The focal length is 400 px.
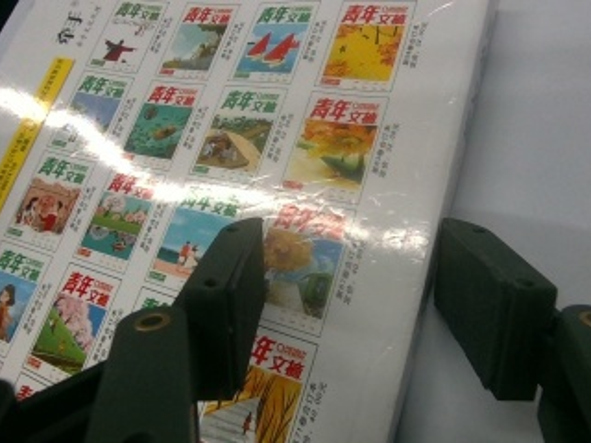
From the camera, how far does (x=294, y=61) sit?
0.121 m

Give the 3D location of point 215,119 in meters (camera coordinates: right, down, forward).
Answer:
(-0.025, -0.032, 0.127)

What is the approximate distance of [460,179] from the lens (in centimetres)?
11.6

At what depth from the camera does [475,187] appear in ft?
0.371

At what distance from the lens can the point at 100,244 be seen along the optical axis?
12.7 cm

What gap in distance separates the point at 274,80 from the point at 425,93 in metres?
0.047

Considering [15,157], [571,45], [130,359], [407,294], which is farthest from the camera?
[15,157]

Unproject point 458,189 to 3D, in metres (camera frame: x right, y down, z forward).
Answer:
(0.048, -0.009, 0.116)

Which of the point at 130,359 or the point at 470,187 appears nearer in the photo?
the point at 130,359

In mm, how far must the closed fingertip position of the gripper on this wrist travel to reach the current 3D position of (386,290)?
28

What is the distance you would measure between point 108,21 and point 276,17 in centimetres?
8.3

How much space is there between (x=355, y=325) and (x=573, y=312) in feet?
0.132

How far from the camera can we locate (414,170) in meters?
0.092

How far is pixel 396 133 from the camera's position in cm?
9.7

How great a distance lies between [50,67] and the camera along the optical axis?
0.171 metres

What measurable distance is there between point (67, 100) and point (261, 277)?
0.124 metres

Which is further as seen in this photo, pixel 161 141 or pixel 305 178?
pixel 161 141

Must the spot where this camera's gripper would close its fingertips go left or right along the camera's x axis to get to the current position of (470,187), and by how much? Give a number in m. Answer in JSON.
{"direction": "right", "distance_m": 0.036}

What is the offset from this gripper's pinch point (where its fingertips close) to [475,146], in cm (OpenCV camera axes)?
(4.0, -2.9, 0.6)

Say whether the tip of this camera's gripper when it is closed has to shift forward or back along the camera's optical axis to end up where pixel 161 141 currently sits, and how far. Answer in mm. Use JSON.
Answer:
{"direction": "forward", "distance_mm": 22}

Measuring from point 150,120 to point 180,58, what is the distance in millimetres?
27

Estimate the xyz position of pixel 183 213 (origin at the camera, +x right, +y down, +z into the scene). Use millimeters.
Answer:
(-32, -2, 117)

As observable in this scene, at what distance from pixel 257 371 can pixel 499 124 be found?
0.097 m

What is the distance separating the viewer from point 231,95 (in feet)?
0.420

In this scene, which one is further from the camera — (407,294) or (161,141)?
(161,141)

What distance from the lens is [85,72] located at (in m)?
0.165

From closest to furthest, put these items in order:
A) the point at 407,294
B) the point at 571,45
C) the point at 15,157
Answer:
the point at 407,294 < the point at 571,45 < the point at 15,157
